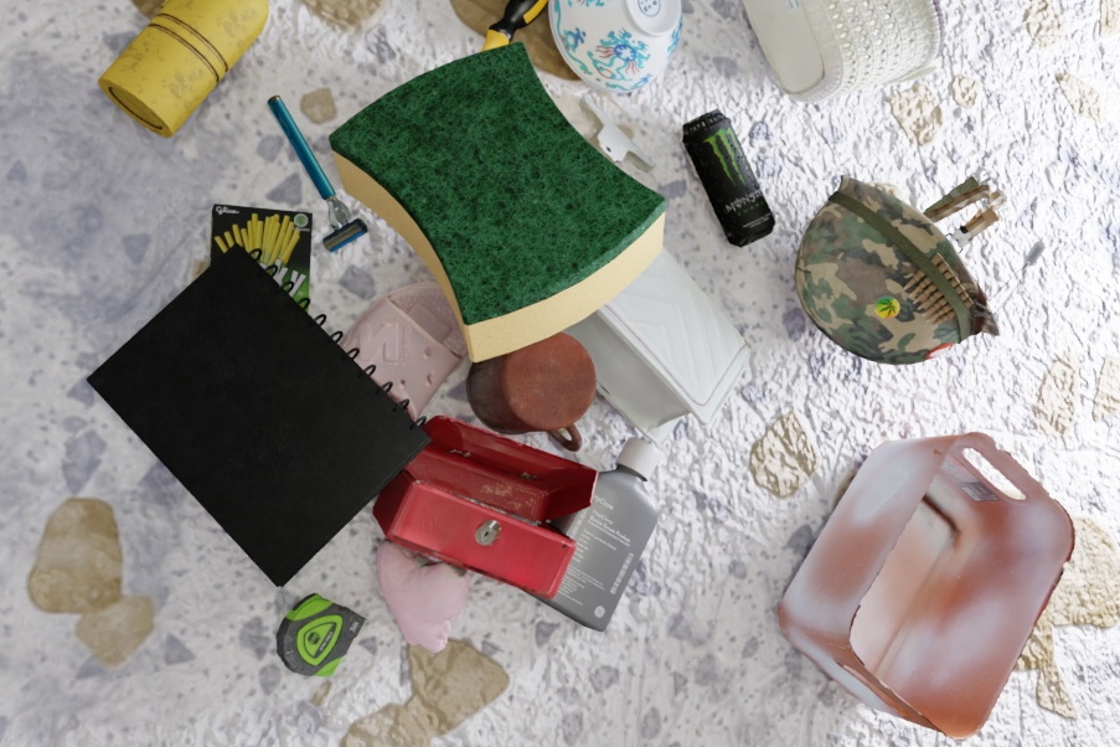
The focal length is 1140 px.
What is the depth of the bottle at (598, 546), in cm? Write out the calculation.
Edges: (647, 440), (563, 615)
True span ≈ 18.1 cm
Span in the image = √((647 - 563)² + (615 - 440)²) = 194 px
Distance from the camera = focal length · true span / span in the image = 1140 · 18.1 / 194 = 106.4 cm
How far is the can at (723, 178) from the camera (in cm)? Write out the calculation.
Edges: (699, 116), (756, 240)
True span ≈ 13.8 cm
Span in the image = √((756 - 699)² + (240 - 116)²) = 136 px
Distance from the camera = focal length · true span / span in the image = 1140 · 13.8 / 136 = 115.7 cm
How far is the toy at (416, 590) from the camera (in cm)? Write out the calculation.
Edges: (375, 563), (466, 598)
True span ≈ 8.4 cm
Span in the image = √((466 - 375)² + (598 - 563)²) = 97 px
Distance from the camera = focal length · true span / span in the image = 1140 · 8.4 / 97 = 98.7 cm
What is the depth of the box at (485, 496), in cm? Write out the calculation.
Edges: (380, 492), (572, 560)
True span ≈ 17.4 cm
Span in the image = √((572 - 380)² + (560 - 492)²) = 204 px
Distance from the camera = focal length · true span / span in the image = 1140 · 17.4 / 204 = 97.2 cm
